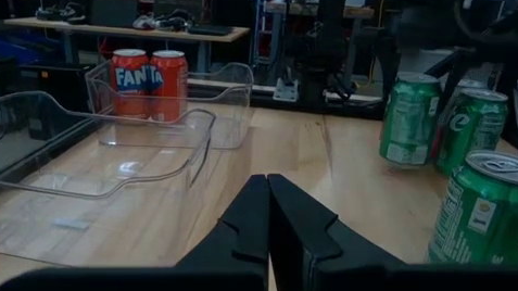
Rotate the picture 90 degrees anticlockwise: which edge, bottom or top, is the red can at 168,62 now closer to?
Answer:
Bottom
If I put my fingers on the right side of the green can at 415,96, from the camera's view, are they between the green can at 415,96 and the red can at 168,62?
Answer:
No
